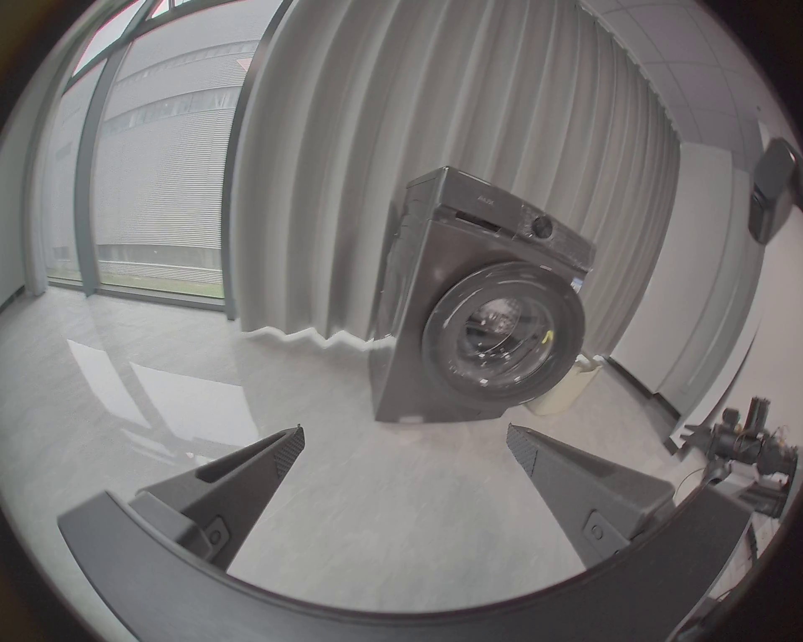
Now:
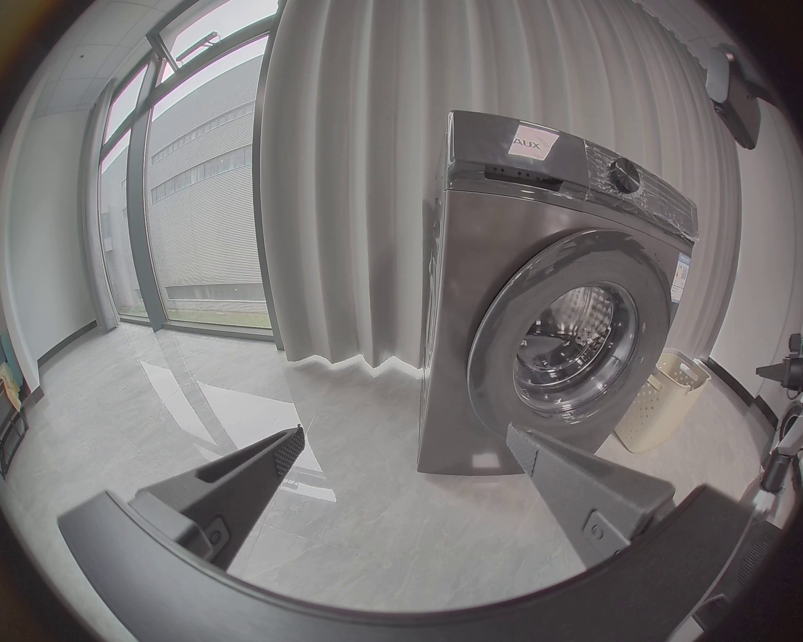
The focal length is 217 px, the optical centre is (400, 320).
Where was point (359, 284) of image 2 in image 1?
[322, 263]
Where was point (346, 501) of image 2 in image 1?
[320, 449]
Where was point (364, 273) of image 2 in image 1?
[328, 254]
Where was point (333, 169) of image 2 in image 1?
[316, 155]
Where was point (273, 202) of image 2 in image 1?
[251, 174]
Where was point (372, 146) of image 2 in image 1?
[357, 144]
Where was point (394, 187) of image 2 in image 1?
[366, 183]
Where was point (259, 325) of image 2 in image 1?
[208, 294]
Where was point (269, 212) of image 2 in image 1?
[245, 183]
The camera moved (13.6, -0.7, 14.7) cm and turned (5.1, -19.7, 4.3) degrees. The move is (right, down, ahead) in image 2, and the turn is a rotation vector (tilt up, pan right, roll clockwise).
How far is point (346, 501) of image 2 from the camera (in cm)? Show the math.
In image 1: (320, 449)
Lens distortion: too large to triangulate
Depth ≈ 47.8 cm
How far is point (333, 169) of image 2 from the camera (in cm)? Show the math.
In image 1: (316, 155)
Lens distortion: too large to triangulate
Depth ≈ 70.0 cm
